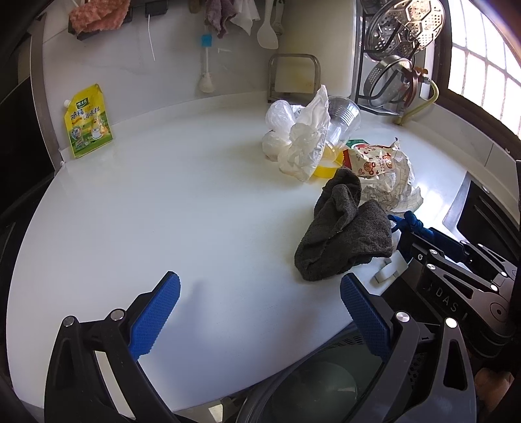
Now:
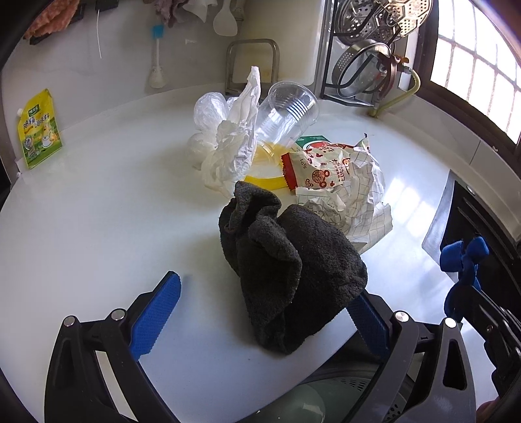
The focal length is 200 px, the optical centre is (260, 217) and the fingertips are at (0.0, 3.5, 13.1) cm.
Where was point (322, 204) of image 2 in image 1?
[376, 188]
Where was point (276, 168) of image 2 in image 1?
[333, 161]
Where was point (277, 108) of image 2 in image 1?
[332, 116]
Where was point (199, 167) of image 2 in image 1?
[274, 158]
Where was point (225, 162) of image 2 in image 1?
[305, 152]
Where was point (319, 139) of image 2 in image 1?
[361, 142]
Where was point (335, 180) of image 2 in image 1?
[379, 170]
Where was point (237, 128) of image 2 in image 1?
[315, 128]
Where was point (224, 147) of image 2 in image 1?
[301, 142]
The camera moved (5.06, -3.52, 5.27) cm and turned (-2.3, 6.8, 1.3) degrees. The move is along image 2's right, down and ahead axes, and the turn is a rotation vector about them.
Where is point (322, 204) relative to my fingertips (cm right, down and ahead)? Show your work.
Match in image 1: (376, 188)
Lens distortion: too large to triangulate
Depth by eye ≈ 14.2 cm
Right of the camera ≈ 4.6 cm
Down from the camera ≈ -1.0 cm
Offset = (right, down, depth) - fingertips = (4.6, -1.0, 14.2) - (0.0, 3.5, 13.1) = (4.6, -4.5, 1.1) cm
Is that point where the fingertips would close? no
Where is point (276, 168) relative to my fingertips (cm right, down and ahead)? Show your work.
Match in image 1: (333, 161)
Lens distortion: too large to triangulate
Depth by eye ≈ 18.5 cm
Right of the camera ≈ 1.6 cm
Down from the camera ≈ -4.7 cm
Offset = (right, down, depth) - fingertips = (1.6, -4.7, 18.5) - (0.0, 3.5, 13.1) = (1.6, -8.2, 5.4) cm
Is that point where the fingertips would close? no
